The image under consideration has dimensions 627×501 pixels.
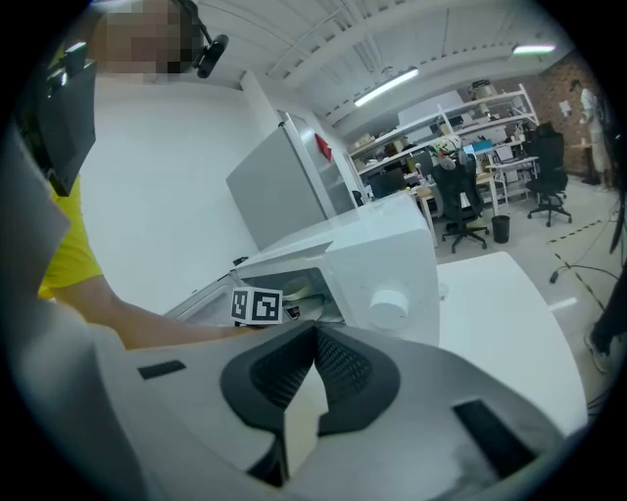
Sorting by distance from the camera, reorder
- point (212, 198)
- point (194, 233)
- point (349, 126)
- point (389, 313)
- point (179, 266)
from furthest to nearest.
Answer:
point (349, 126), point (212, 198), point (194, 233), point (179, 266), point (389, 313)

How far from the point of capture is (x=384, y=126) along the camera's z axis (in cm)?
312.5

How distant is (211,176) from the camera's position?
0.832m

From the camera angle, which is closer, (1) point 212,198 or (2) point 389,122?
(1) point 212,198

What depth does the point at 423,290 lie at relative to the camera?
118 mm

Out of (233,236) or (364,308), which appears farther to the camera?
(233,236)

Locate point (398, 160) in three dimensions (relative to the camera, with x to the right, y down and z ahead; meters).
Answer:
(1.840, -1.915, 2.705)

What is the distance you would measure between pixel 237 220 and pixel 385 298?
1.020m

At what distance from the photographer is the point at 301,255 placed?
0.223 metres

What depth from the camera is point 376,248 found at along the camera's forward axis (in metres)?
0.125

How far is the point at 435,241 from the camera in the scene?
166.2 cm

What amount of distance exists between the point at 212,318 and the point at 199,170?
97.0cm

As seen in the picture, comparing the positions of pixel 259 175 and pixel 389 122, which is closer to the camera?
pixel 259 175

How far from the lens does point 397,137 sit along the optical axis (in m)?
2.369

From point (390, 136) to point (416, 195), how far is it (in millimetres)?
1371

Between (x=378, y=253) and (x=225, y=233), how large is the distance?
959mm

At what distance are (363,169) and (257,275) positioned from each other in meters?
3.339

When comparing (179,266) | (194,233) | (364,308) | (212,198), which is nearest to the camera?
(364,308)

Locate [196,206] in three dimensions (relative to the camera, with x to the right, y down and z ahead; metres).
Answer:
(-0.704, -0.253, 0.743)

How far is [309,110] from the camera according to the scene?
1.711m

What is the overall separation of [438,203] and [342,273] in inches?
78.26

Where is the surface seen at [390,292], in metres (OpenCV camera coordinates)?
(0.074, 0.042, 0.131)

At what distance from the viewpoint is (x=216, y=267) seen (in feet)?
2.537
